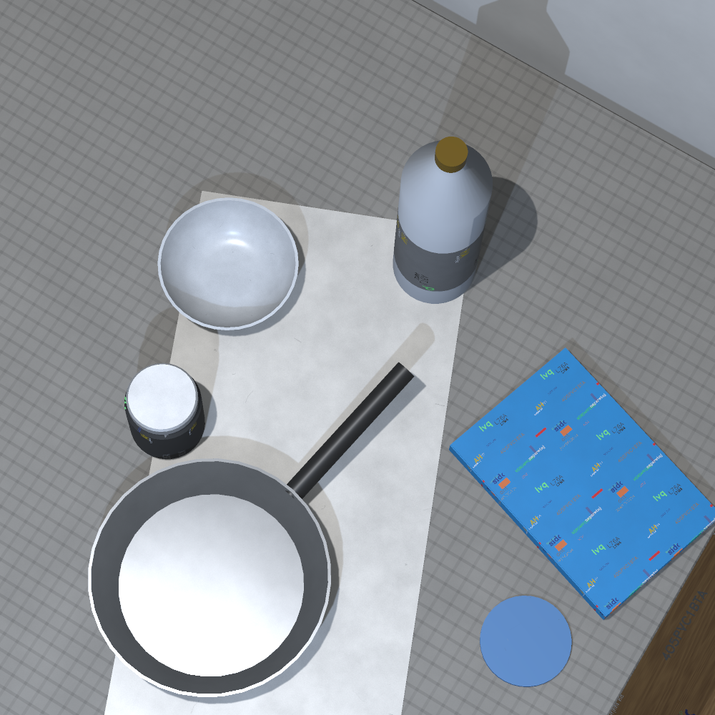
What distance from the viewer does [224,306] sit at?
2434 mm

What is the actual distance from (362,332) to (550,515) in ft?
0.900

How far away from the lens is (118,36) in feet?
8.294

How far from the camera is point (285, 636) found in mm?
2332

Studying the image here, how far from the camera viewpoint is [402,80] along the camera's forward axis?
251.9cm

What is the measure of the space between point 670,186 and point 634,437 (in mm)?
288

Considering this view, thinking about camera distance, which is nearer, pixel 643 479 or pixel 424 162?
pixel 424 162

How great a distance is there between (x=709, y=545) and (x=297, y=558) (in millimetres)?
866

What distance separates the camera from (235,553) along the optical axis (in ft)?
7.732

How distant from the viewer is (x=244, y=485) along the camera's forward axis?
2.359 meters

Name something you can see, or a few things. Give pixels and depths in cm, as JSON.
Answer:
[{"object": "jar", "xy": [164, 411], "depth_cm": 229.8}, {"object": "bowl", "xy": [228, 264], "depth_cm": 244.8}]

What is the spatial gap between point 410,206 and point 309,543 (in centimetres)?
36.2

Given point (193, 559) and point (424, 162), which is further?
point (193, 559)

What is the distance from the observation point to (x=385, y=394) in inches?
92.18

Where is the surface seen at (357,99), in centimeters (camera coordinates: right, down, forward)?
(0.0, -27.8, 251.2)

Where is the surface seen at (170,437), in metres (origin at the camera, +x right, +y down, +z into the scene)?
(-0.185, 0.079, 2.310)

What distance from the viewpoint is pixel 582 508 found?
2363mm

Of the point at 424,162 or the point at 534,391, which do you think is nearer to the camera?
the point at 424,162
